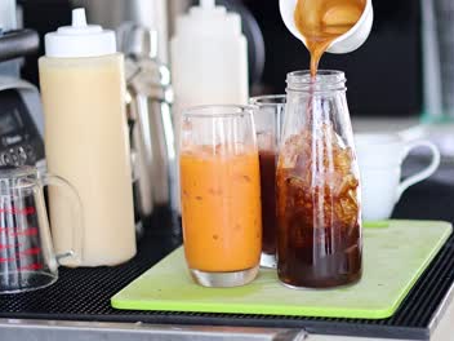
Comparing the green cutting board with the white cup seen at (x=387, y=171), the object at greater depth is the white cup.
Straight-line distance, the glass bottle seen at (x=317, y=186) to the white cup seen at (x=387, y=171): 1.0 feet.
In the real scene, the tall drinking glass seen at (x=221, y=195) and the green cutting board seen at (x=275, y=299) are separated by 0.3 feet, point to point.
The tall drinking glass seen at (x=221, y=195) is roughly 0.2 feet across.
